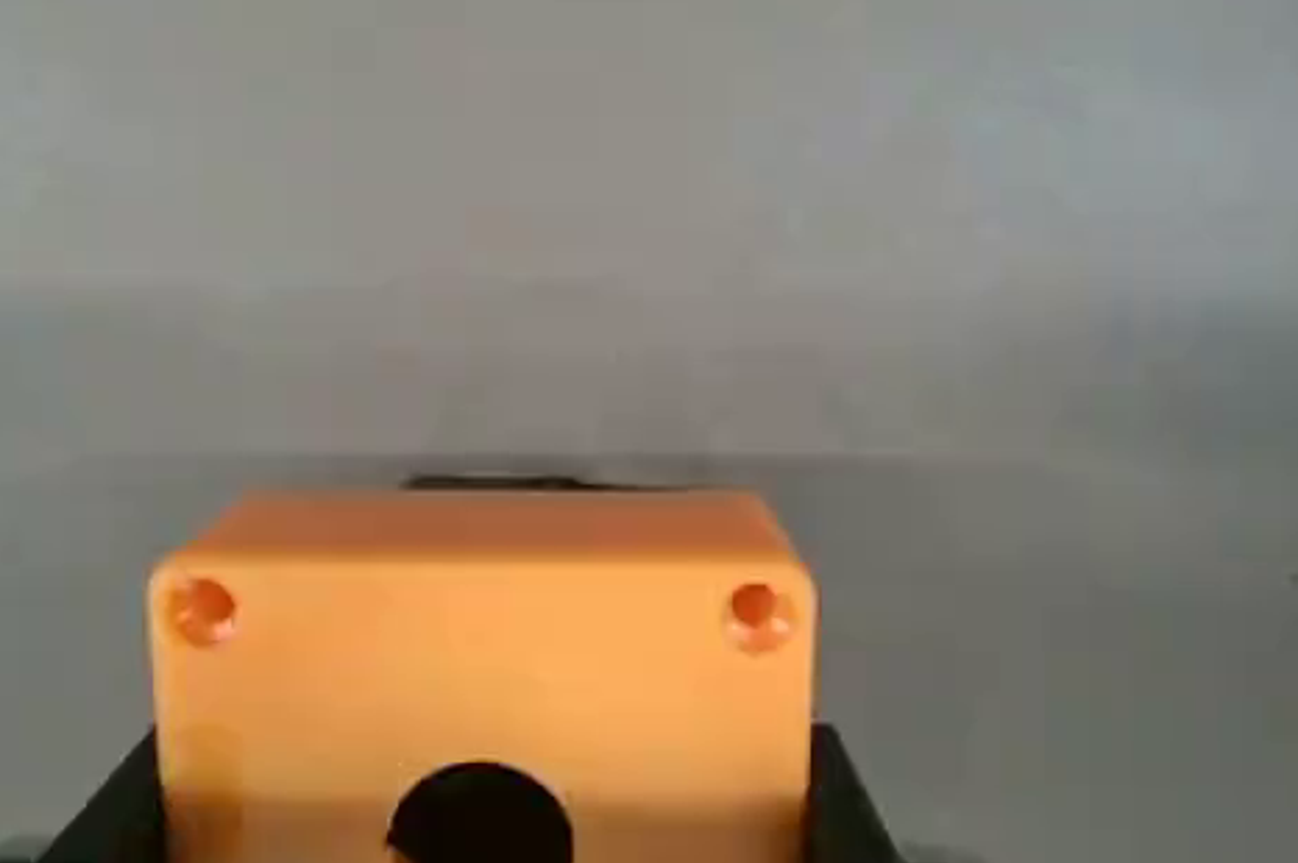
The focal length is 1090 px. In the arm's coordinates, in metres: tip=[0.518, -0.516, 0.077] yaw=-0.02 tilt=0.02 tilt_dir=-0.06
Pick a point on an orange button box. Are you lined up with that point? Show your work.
Orange button box: at (483, 753)
Where the gripper would land: (501, 749)
Offset right in the image ~ 0.000 m
Offset up in the image ~ 0.014 m
Image right, in the arm's axes = (cos(yaw), sin(yaw)) = (cos(-0.02), sin(-0.02)) = (1.000, -0.020)
Image up, in the arm's axes = (-sin(yaw), cos(yaw)) = (0.020, 1.000)
Move = offset right * image right + offset up * image up = 0.000 * (1.000, -0.020) + 0.014 * (0.020, 1.000) = (0.000, 0.014) m
Goal = tip + move = (0.518, -0.516) + (0.000, 0.014) = (0.518, -0.502) m
Length of the move = sqrt(0.000**2 + 0.014**2) = 0.014 m
Lined up (within 0.02 m)? 0.014 < 0.02, so yes
